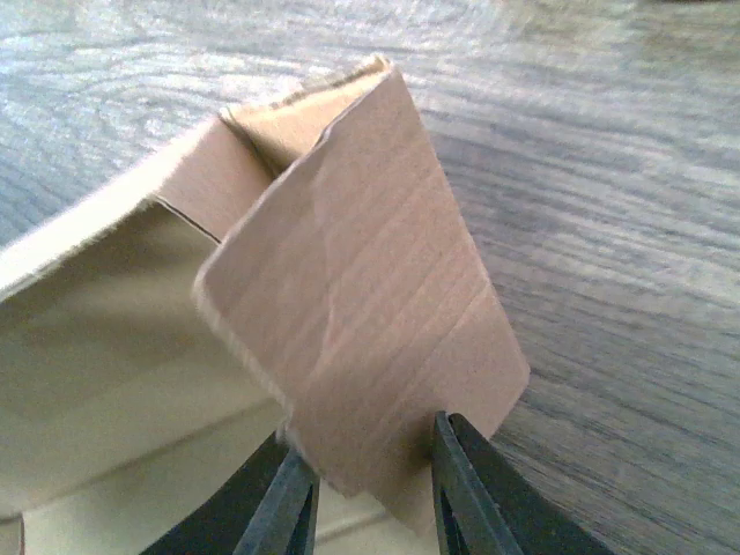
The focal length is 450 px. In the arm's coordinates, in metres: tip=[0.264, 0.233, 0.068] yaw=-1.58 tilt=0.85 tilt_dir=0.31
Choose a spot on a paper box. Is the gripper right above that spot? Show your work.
Paper box: pixel (340, 317)
Going straight down, the gripper lands at: (375, 440)
Gap right in the picture ≈ 0.002 m
Gap up in the picture ≈ 0.020 m
Picture right, in the arm's axes = (cos(yaw), sin(yaw)) = (cos(-1.58), sin(-1.58)) = (-0.009, -1.000)
Picture up, in the arm's axes = (-sin(yaw), cos(yaw)) = (1.000, -0.009)
Move = gap right · picture right + gap up · picture up = 0.002 · (-0.009, -1.000) + 0.020 · (1.000, -0.009) = (0.020, -0.002) m
New position = tip + move = (0.264, 0.233) + (0.020, -0.002) = (0.284, 0.231) m
Length of the move = √(0.020² + (-0.002)²) = 0.02010 m
Lined up (within 0.02 m)? 0.02010 ≥ 0.02, so no
